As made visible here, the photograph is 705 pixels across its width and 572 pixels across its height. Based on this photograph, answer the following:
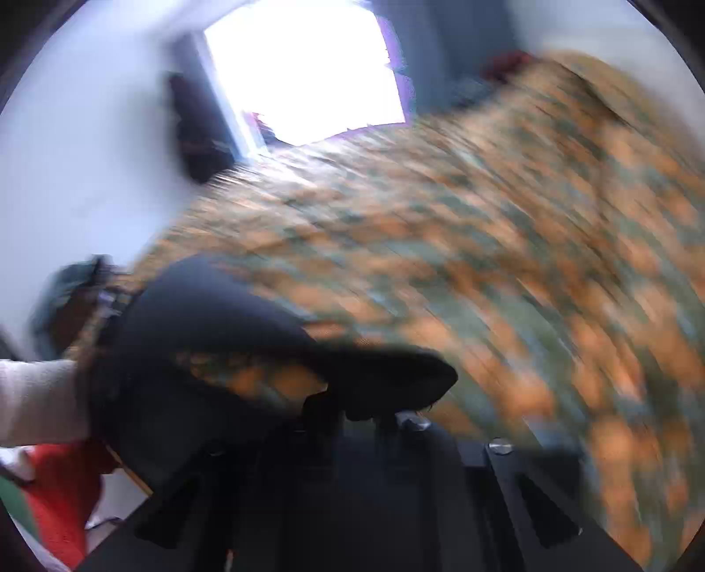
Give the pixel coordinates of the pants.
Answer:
[198, 317]

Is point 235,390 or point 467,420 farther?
point 235,390

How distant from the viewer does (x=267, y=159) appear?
1440 millimetres

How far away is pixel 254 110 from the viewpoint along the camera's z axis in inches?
99.74

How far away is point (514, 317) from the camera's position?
251mm

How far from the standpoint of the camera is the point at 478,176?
531 mm

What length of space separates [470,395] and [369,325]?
0.475 ft

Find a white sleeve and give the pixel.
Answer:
(35, 396)

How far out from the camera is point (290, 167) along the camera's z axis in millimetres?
1047

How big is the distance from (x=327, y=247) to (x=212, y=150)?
8.222ft

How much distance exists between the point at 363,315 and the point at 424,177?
452 mm

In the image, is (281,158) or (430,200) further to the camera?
(281,158)

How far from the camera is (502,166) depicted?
1.746 ft

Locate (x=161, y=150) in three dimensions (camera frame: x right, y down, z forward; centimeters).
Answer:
(-191.1, -149.2, 182.9)

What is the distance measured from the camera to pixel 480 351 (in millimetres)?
230

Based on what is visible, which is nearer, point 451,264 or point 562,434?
point 562,434

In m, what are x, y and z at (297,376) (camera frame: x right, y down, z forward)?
(-0.062, 0.078, 0.274)

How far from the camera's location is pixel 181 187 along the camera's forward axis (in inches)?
85.66

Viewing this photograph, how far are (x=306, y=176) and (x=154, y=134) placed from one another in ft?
7.518
